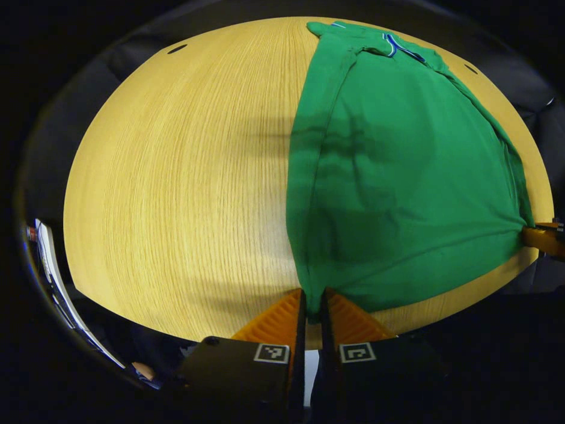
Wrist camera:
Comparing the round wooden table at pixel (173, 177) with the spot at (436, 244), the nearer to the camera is the spot at (436, 244).
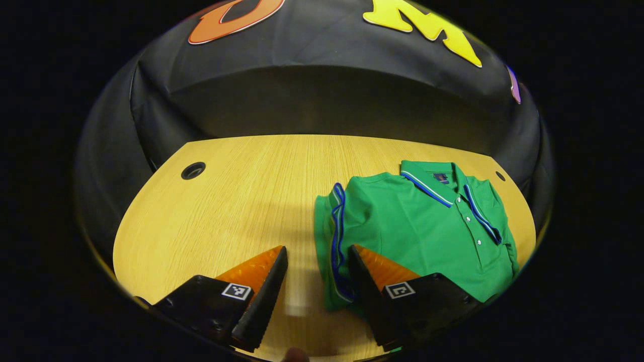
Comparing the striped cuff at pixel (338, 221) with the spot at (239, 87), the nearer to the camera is the striped cuff at pixel (338, 221).
